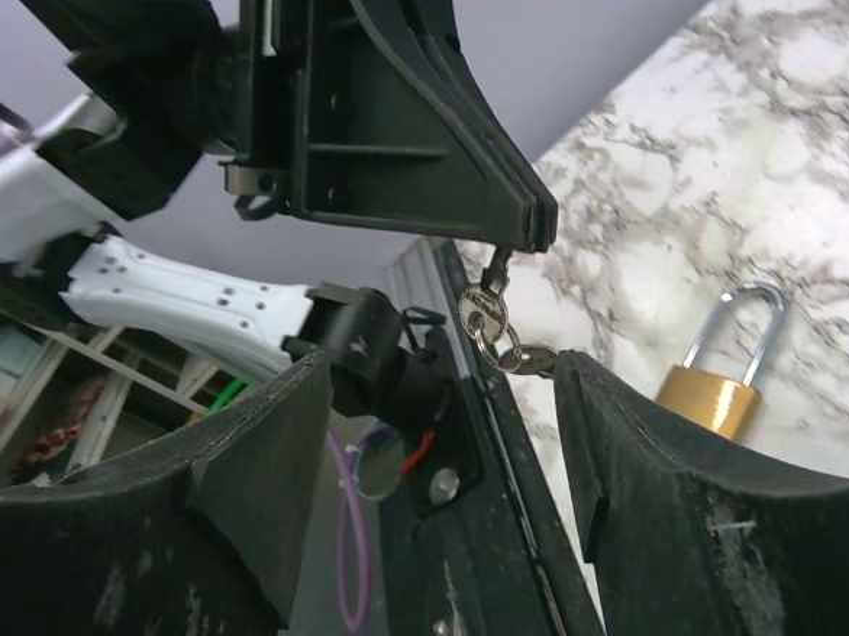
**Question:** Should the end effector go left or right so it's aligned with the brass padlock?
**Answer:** right

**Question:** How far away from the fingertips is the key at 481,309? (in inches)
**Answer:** approx. 1.0 inches

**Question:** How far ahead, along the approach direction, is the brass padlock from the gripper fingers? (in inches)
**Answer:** approx. 3.0 inches

